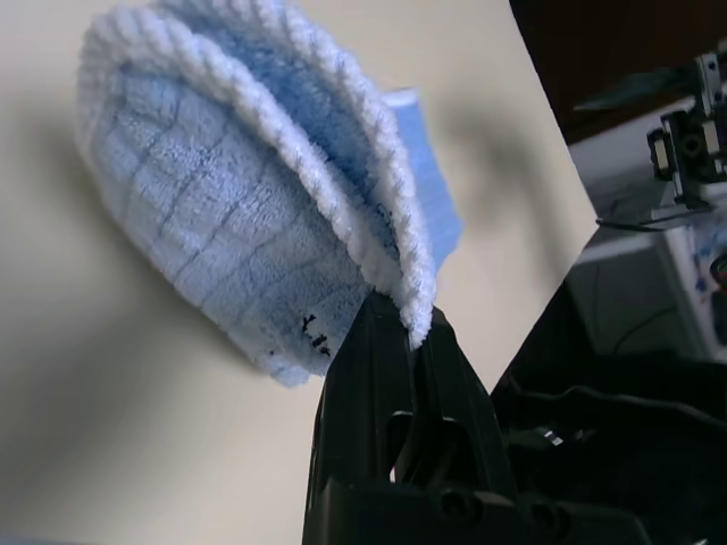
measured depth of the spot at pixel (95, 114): 13 cm
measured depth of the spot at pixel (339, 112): 11 cm
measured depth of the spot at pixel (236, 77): 11 cm
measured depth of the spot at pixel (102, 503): 17 cm
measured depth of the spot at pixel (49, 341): 18 cm
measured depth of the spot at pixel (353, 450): 7 cm
